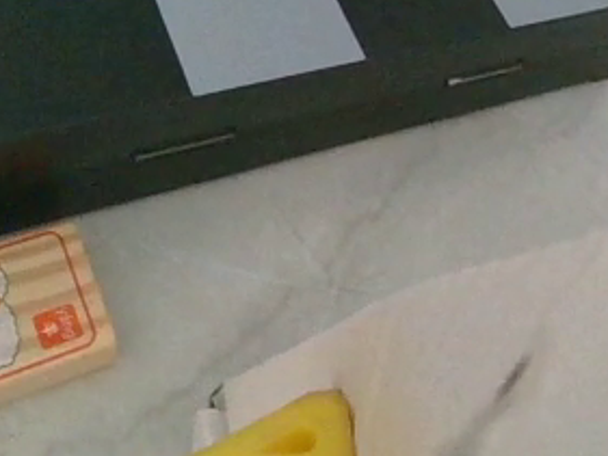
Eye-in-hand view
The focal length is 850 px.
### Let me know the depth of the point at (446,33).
That's 19.2 cm.

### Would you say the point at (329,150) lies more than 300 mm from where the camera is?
Nope.

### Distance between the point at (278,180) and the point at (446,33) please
They're about 5.6 cm apart.

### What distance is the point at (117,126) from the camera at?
16.8 cm or so.

